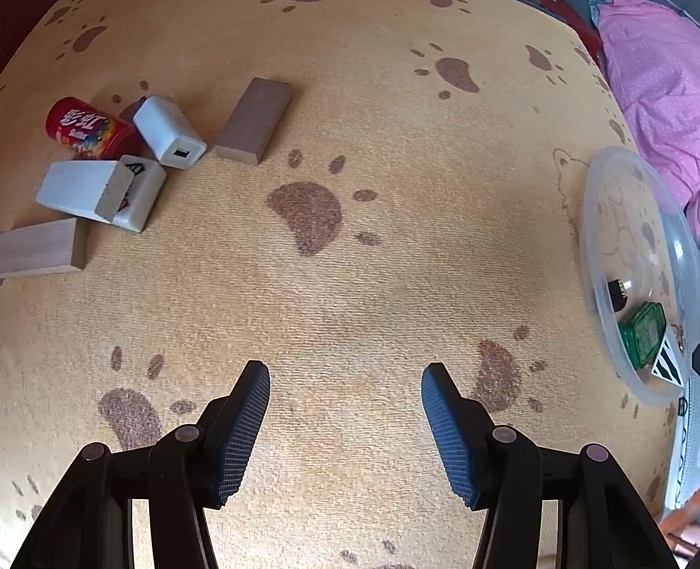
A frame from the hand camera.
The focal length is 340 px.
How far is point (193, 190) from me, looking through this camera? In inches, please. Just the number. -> 6.9
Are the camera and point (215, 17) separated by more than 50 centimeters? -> No
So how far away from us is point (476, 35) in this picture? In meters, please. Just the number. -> 0.250
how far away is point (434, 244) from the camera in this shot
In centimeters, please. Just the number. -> 19.2
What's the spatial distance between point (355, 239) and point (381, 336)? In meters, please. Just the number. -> 0.055
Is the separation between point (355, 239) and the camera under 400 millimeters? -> Yes
